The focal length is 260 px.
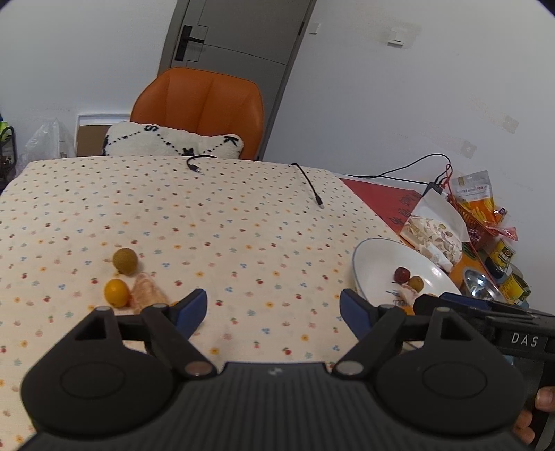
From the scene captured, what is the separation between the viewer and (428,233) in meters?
0.45

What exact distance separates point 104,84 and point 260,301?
5.344 ft

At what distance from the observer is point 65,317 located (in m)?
0.16

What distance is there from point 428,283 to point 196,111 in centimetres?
87.8

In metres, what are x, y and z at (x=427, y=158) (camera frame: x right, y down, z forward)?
(0.599, -0.289, 0.853)

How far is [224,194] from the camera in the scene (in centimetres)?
41.2

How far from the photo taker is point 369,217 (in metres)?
0.51

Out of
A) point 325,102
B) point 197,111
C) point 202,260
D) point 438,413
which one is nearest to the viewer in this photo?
point 438,413

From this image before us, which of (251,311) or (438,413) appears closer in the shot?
(438,413)

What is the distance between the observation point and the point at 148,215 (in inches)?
12.28

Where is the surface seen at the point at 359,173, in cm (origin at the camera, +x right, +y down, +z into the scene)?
(40.4, -27.9, 117.0)

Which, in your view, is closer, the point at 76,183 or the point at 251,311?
the point at 251,311

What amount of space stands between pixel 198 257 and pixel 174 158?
0.28m

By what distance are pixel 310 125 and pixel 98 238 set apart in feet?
4.70

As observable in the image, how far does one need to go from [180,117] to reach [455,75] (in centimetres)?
106.4

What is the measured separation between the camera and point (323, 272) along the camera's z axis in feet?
1.07

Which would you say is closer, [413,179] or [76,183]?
[76,183]

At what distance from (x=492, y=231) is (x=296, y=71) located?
155.1 cm

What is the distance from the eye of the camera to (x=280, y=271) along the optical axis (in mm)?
306

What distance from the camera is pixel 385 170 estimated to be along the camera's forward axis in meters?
1.04

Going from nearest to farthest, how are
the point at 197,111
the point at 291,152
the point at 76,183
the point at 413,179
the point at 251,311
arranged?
the point at 251,311 < the point at 76,183 < the point at 197,111 < the point at 413,179 < the point at 291,152

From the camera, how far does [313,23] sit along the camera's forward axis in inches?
51.76

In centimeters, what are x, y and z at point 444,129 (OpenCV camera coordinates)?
(64.6, -39.0, 77.2)
